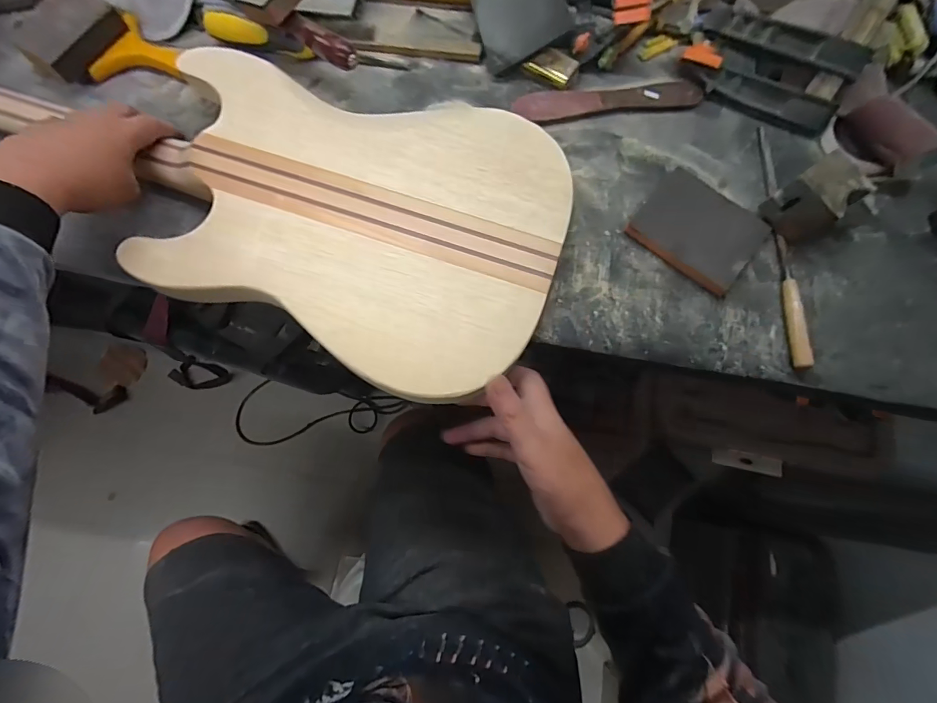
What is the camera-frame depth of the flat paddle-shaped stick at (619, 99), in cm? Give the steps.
Edge pixels: (511, 111), (703, 90)
True size across the view ≈ 22.7 cm
Size in the image = sqrt((703 - 511)^2 + (111 - 90)^2) = 193 px
Focal length ≈ 410 px
Depth = focal length * true size / size in the image = 410 * 22.7 / 193 = 48.2 cm
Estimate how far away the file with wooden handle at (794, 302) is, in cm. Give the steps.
Edge pixels: (779, 235), (804, 369)
True size across the view ≈ 13.7 cm
Size in the image = sqrt((804 - 779)^2 + (369 - 235)^2) = 136 px
Depth = focal length * true size / size in the image = 410 * 13.7 / 136 = 41.3 cm
